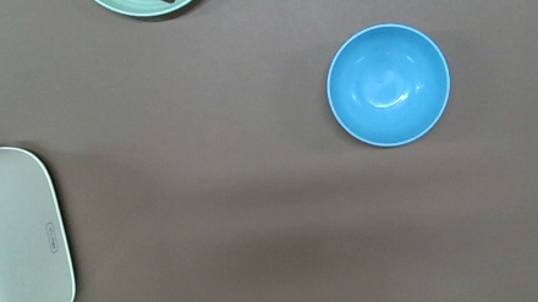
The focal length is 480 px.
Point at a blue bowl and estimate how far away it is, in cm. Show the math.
Pixel: (388, 77)
Edges: (328, 85), (449, 85)
Span in the image = 449 - 328 = 121 px
Real span ≈ 13.4 cm
Distance from the camera = focal length · real span / span in the image = 480 · 13.4 / 121 = 53.2 cm
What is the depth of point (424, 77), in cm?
54.7
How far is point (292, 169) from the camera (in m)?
0.592
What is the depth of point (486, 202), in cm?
58.9
